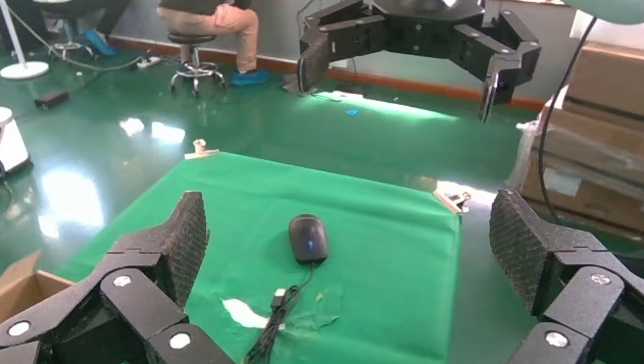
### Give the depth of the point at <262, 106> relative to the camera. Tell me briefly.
Around 3.70 m.

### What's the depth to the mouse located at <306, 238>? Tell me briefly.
About 0.76 m from the camera.

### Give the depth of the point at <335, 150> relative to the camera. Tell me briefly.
Close to 3.06 m.

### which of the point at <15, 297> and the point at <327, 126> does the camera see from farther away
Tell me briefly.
The point at <327, 126> lies farther out.

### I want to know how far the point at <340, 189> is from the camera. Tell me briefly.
Estimated at 0.93 m.

